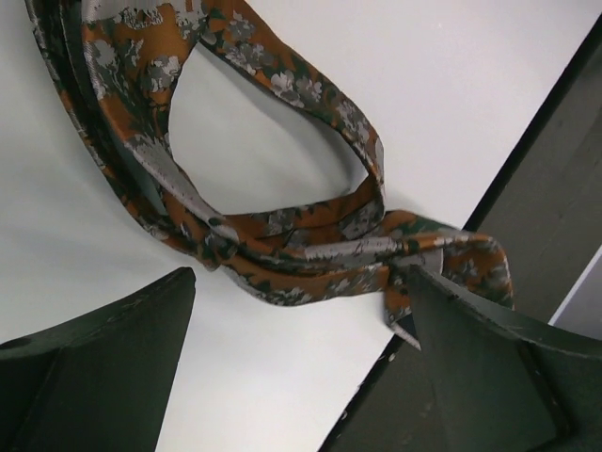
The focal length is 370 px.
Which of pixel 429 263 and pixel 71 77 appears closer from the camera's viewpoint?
pixel 71 77

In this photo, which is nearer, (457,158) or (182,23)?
(182,23)

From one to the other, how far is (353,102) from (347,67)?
1.9 cm

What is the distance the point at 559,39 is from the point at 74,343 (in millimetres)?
306

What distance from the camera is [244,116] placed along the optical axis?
0.645 ft

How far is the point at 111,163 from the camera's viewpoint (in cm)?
16.8

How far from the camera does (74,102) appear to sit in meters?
0.163

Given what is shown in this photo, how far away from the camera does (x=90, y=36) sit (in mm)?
132

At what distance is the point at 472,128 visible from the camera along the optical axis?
0.792 feet

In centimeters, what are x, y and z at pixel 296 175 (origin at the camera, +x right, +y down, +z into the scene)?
(-0.4, -2.7, 21.4)

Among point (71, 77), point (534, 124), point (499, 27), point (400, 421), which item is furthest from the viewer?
point (400, 421)

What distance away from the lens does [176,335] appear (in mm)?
126

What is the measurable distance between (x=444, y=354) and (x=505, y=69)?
0.206 meters

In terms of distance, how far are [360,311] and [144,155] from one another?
0.573ft

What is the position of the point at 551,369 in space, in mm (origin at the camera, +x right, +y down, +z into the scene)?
(42, 25, 62)

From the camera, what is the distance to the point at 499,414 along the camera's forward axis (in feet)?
0.260

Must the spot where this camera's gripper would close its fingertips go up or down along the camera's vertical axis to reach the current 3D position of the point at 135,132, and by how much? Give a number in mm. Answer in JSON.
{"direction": "up", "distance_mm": 50}

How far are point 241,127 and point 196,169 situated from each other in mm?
33

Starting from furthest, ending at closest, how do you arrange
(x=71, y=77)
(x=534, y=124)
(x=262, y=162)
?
(x=534, y=124) > (x=262, y=162) > (x=71, y=77)

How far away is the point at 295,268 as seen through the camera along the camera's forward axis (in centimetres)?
15.4

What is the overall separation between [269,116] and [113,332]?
0.473ft

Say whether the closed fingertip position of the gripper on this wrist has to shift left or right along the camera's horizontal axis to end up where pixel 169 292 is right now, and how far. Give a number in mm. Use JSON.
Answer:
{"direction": "left", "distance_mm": 41}

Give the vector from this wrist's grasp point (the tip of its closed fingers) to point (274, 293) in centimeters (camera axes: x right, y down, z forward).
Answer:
(-1.0, 1.2, 0.9)

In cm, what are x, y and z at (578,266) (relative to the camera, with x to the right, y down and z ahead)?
(22.3, 3.5, 30.0)

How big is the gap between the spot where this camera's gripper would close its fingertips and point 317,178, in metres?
0.083

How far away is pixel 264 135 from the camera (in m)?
0.202

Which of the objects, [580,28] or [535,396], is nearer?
[535,396]
